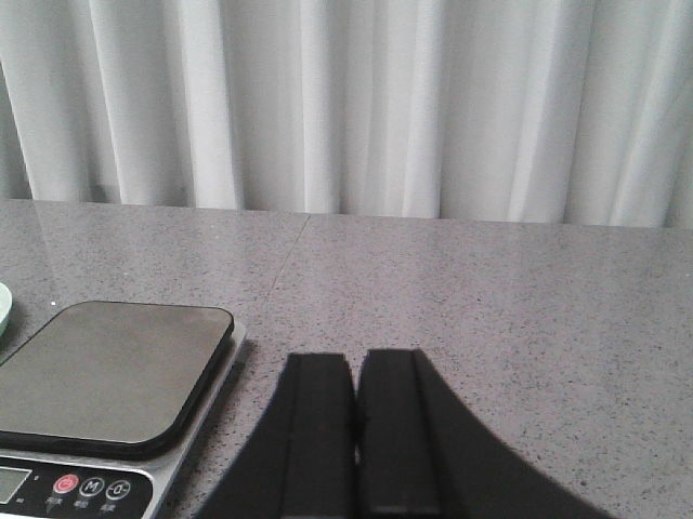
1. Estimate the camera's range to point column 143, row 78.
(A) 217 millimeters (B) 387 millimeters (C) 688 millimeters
C
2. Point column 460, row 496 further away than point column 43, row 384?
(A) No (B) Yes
A
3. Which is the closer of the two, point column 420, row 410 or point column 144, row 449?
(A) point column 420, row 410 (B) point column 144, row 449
A
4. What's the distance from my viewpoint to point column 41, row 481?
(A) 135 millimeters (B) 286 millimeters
B
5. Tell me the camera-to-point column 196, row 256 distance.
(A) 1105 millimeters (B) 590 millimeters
B
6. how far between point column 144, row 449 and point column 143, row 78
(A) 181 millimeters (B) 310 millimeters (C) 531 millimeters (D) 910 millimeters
C
